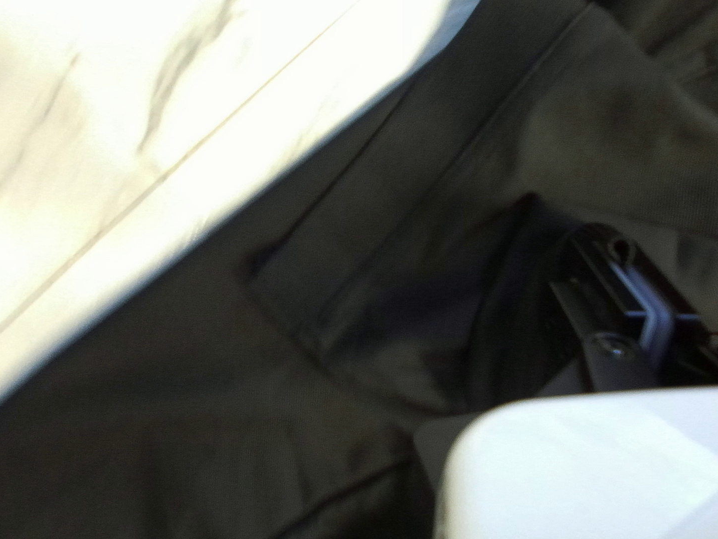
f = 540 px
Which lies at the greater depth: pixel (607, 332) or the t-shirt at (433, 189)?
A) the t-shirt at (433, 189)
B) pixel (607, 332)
A)
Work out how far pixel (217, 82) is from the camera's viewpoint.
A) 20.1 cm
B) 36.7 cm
A)
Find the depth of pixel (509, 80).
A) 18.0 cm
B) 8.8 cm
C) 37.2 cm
A)
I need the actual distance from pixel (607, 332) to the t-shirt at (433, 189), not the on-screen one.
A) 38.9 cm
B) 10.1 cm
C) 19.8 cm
B)
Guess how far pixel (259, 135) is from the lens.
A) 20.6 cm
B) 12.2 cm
A)
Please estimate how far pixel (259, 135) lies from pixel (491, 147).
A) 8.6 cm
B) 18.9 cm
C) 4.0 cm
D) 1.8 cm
A)
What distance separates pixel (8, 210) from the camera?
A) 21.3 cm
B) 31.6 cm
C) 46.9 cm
A)
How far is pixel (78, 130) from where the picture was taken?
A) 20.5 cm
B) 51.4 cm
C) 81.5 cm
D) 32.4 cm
A)
